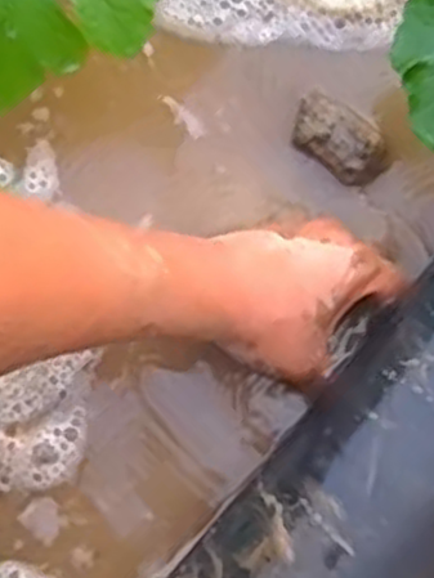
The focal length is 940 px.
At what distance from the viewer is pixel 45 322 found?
39.6cm

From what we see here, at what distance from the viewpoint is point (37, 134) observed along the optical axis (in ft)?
1.958

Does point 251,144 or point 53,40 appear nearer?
point 53,40

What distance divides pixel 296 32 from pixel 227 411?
0.804 ft

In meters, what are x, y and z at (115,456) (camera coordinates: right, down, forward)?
(-0.059, 0.097, 0.556)

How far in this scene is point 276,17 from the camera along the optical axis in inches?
23.42

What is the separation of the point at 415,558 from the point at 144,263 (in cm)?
19.6

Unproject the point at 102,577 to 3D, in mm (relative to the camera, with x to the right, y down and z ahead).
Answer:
(-65, 164, 548)

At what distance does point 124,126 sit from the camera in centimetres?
63.5

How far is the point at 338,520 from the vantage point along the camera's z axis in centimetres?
46.7

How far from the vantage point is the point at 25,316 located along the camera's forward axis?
38.5cm

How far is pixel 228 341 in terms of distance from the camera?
507mm

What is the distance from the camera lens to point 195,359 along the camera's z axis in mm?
559

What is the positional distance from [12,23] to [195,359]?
0.711 feet

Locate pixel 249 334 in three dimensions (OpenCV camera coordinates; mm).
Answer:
(18, 24, 503)

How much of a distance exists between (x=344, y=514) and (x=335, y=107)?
249mm

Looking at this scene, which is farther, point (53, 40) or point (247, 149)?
point (247, 149)

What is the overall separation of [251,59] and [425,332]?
0.223m

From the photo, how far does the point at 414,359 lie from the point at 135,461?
0.177 meters

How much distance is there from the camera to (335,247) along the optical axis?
1.726 feet
